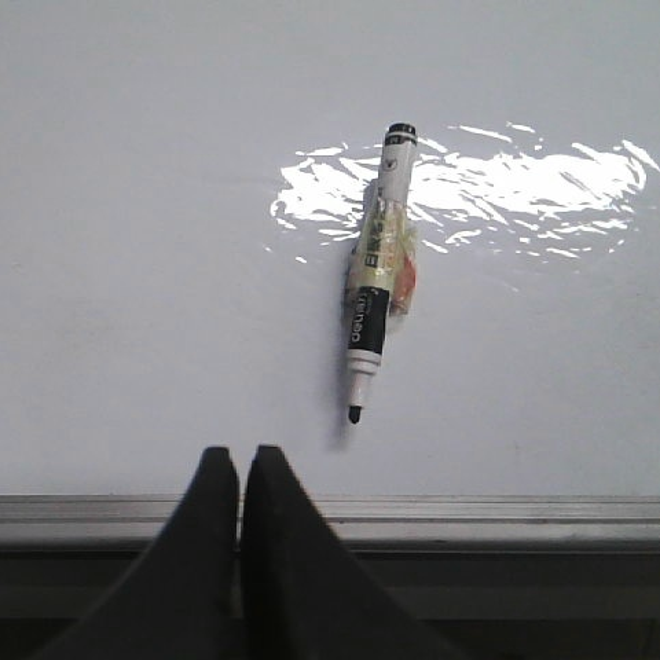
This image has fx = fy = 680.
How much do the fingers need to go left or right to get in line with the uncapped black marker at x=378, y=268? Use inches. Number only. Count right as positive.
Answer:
2.4
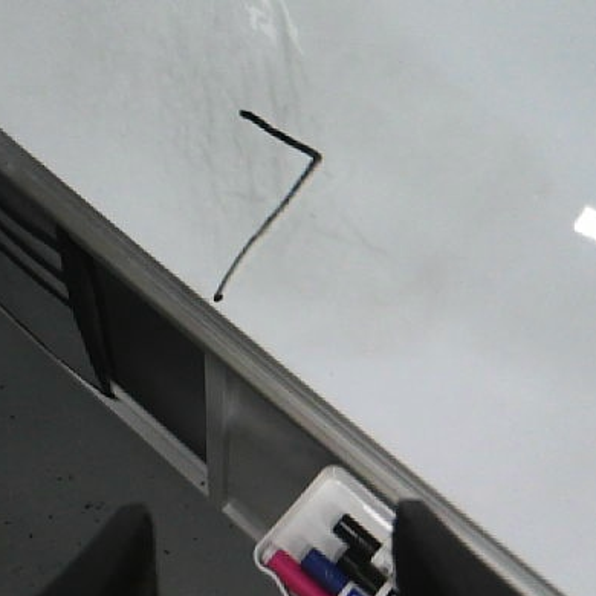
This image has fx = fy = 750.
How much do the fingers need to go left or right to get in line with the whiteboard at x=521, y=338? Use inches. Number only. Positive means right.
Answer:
3.9
